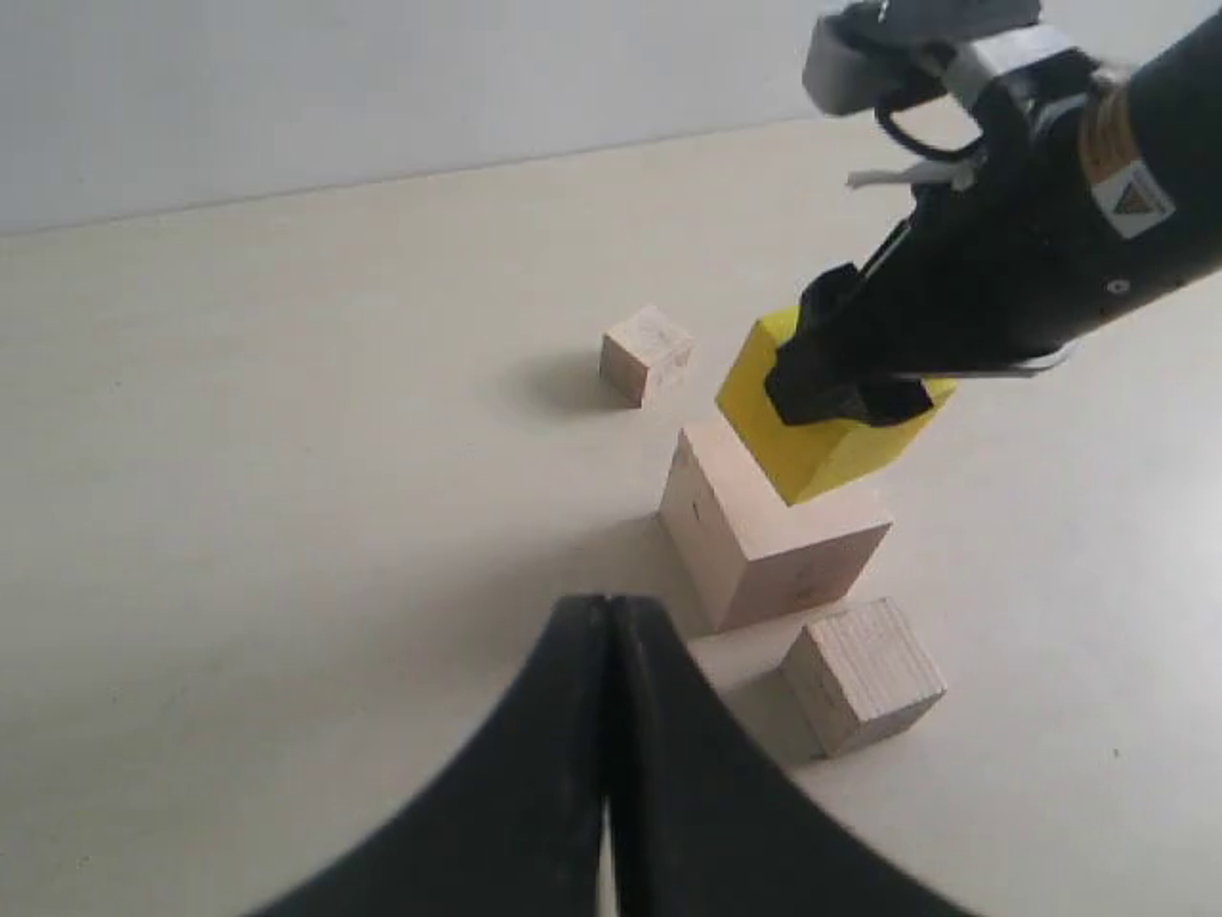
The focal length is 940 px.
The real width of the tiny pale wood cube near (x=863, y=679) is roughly 7 cm.
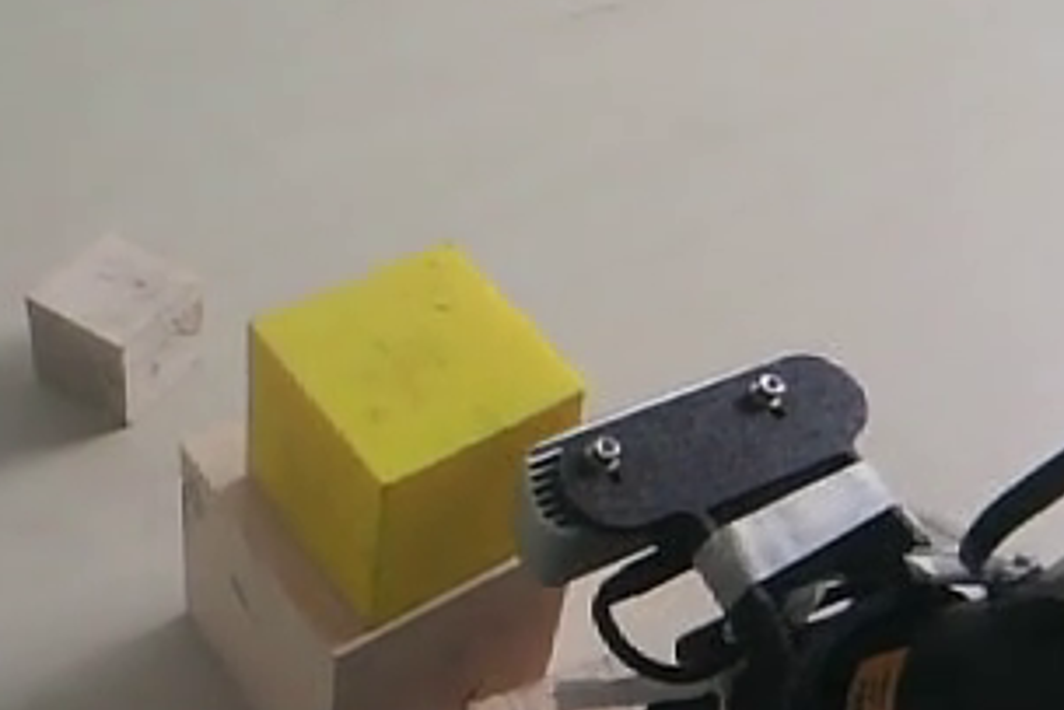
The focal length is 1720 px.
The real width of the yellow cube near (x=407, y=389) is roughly 8 cm.
